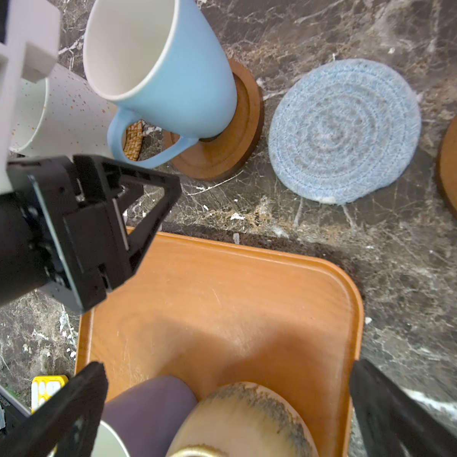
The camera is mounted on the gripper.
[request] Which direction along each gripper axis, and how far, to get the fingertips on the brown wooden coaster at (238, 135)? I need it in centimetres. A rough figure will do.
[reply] It's 1 cm right, 5 cm up and 18 cm forward in the gripper's frame.
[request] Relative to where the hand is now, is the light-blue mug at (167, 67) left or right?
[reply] Left!
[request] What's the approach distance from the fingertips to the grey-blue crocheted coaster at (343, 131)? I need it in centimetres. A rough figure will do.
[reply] Something like 15 cm.
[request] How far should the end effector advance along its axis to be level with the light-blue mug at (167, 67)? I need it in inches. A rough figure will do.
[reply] The light-blue mug at (167, 67) is 4 in ahead.
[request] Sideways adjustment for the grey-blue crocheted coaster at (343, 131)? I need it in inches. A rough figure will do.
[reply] 4 in right or so.
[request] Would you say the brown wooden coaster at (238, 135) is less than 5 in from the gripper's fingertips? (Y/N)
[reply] N
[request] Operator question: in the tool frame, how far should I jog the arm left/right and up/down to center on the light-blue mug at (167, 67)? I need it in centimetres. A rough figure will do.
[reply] Aligning the claw with the light-blue mug at (167, 67) in gripper coordinates takes 4 cm left and 10 cm up.
